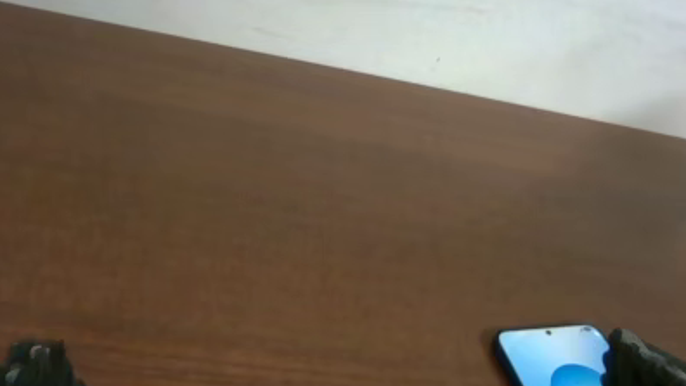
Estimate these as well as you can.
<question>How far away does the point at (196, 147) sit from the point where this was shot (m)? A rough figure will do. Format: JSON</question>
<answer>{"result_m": 0.44}</answer>
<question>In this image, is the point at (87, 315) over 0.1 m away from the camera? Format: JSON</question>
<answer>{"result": true}</answer>
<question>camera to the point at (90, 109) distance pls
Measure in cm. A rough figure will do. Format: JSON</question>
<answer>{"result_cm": 45}</answer>
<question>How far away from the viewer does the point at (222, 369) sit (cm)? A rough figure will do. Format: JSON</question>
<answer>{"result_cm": 29}</answer>
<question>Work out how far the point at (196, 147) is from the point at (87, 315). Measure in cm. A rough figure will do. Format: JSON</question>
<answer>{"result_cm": 18}</answer>
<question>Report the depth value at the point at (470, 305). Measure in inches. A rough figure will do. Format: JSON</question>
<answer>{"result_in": 14}</answer>
